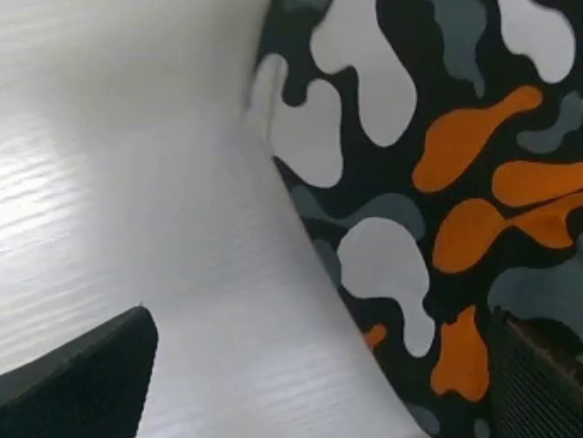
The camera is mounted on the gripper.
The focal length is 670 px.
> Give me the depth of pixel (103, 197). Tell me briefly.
Pixel (103, 197) is at a depth of 0.235 metres.
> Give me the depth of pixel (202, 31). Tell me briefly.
Pixel (202, 31) is at a depth of 0.230 metres.
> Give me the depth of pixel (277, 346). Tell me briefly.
Pixel (277, 346) is at a depth of 0.257 metres.
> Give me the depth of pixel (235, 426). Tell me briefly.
Pixel (235, 426) is at a depth of 0.260 metres.
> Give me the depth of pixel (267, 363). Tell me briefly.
Pixel (267, 363) is at a depth of 0.258 metres.
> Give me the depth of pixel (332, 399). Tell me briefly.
Pixel (332, 399) is at a depth of 0.266 metres.
